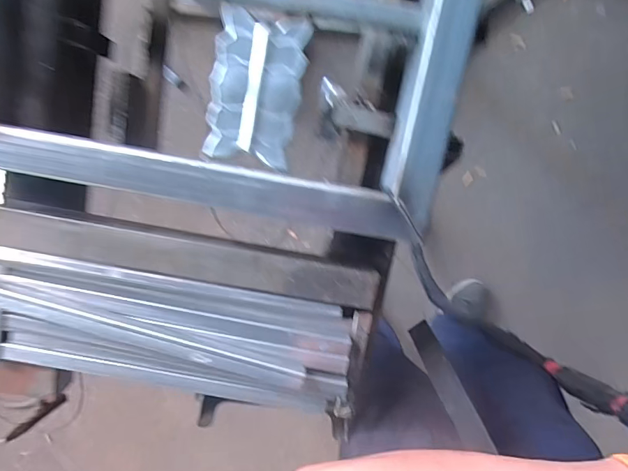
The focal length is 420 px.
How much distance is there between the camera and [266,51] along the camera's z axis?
0.381m

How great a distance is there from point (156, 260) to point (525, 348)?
2.391 ft

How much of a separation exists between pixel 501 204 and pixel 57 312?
126.8 centimetres

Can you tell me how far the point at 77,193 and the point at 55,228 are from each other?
0.098 metres

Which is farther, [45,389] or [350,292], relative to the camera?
[45,389]

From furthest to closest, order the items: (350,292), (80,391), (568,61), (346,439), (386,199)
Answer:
(80,391) > (568,61) > (346,439) > (350,292) > (386,199)

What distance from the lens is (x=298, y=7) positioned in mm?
371

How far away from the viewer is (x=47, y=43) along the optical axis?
424mm

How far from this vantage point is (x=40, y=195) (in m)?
0.481

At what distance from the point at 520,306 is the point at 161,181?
134.1cm

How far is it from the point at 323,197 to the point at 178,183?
0.438 feet

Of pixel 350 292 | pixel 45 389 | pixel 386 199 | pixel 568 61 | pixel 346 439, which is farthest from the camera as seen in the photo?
pixel 568 61

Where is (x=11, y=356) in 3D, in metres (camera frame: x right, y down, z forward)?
(-0.347, 0.139, 0.473)

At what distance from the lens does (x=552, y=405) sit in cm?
66.5

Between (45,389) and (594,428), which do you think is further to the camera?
(594,428)

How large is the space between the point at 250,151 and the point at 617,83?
3.834 ft

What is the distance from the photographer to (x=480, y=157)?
53.35 inches

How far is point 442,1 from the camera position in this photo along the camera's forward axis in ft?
1.172

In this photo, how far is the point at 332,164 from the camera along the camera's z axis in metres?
0.463

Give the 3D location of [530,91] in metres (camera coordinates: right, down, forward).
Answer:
(0.634, -0.421, 1.244)

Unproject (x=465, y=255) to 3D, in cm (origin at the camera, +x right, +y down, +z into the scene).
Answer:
(49.1, 6.6, 137.0)

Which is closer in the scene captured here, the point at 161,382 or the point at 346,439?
the point at 161,382

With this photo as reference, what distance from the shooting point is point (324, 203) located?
0.381m
